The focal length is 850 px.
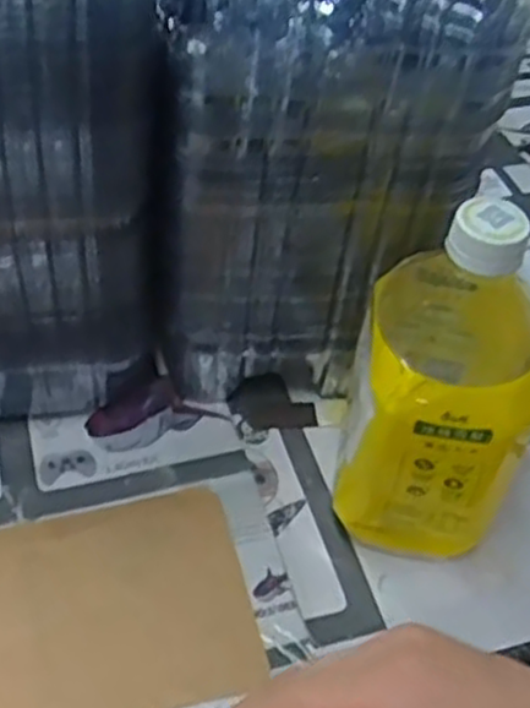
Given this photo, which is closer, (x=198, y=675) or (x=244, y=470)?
(x=198, y=675)

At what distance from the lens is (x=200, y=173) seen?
1.257ft

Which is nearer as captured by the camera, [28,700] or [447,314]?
[28,700]

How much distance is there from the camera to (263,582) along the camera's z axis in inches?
17.99

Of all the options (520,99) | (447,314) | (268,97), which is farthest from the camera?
(520,99)

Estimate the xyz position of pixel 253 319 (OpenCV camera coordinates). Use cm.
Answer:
(-0.6, -1.9, 46.0)

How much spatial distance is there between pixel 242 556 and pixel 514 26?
29.3cm

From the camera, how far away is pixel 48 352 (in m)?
0.447

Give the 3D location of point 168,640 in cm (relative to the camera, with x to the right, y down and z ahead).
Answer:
(-4.8, 14.0, 42.8)

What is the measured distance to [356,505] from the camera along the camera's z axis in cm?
44.6

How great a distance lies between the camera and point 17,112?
0.331m

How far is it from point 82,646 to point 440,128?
0.298 m

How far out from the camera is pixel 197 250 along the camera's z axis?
0.423m

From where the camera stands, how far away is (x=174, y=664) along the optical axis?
42.3 cm

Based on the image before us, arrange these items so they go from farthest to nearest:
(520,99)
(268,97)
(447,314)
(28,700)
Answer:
(520,99)
(447,314)
(28,700)
(268,97)

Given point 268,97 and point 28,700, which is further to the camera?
point 28,700

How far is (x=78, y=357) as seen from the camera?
45.7 cm

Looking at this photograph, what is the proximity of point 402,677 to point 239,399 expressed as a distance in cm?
26.6

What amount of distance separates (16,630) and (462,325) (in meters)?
0.272

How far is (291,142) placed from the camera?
0.372 metres

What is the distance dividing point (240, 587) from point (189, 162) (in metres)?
0.219

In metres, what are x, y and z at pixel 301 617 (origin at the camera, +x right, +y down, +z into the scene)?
(0.018, 0.133, 0.446)

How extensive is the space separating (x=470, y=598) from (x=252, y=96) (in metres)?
0.283
